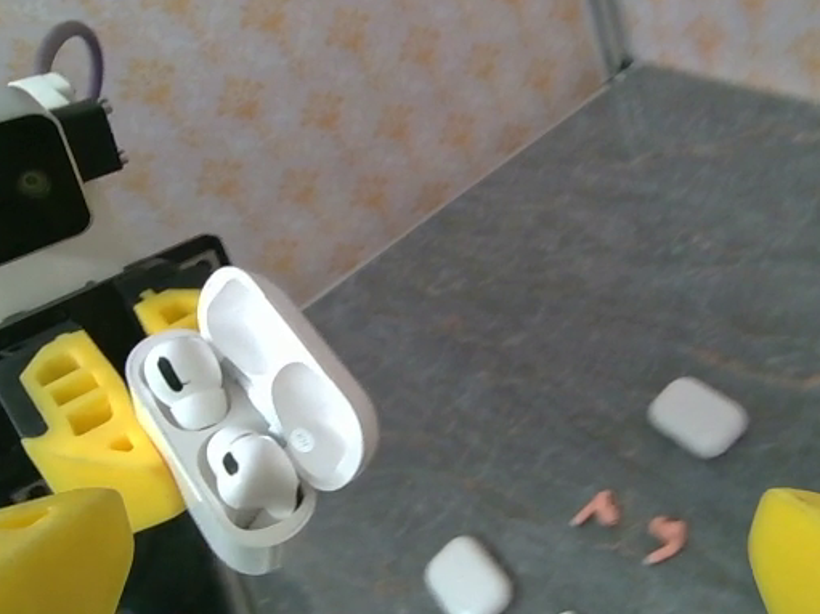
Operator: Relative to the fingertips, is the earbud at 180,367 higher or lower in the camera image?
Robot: higher
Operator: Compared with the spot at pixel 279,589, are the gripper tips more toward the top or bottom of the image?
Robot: top
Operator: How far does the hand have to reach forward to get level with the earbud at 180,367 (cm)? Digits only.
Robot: 4.9
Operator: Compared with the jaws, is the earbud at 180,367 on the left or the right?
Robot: left
